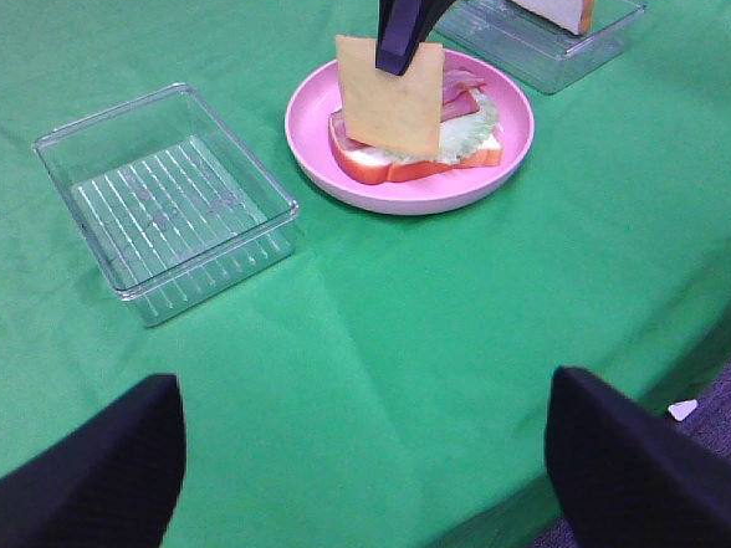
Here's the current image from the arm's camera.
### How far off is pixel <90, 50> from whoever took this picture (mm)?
648 millimeters

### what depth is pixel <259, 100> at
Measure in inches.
23.1 inches

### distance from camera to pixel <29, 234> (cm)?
48.3 centimeters

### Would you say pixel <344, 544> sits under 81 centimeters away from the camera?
yes

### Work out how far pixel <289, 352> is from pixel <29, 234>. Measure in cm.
23.9 centimeters

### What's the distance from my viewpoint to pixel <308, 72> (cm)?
61.6 centimeters

